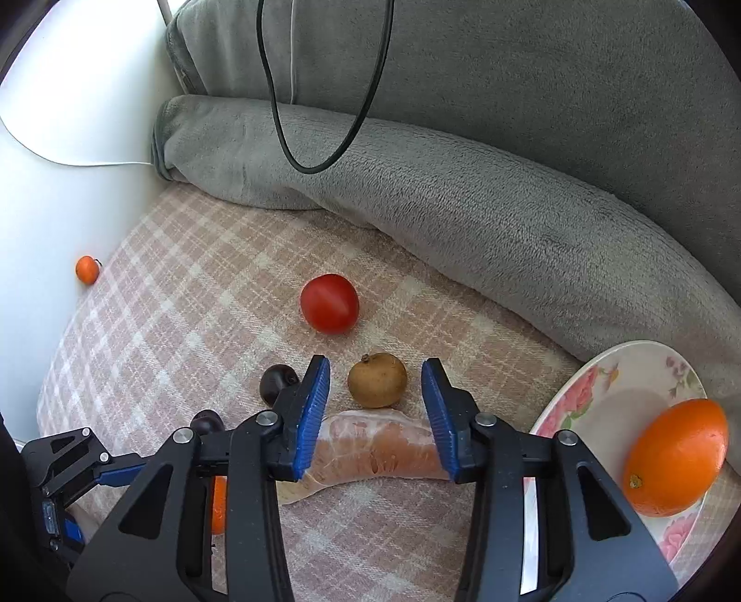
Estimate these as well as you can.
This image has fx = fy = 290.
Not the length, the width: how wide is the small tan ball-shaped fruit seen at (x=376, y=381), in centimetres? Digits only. 2.7
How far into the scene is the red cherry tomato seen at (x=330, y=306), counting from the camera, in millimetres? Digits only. 133
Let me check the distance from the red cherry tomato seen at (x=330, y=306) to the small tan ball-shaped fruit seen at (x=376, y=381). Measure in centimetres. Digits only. 4.1
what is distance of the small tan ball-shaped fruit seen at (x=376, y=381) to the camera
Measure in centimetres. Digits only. 11.9
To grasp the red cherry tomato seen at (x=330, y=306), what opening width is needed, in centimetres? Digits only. 2.9
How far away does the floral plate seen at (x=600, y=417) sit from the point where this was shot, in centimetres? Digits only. 9.9
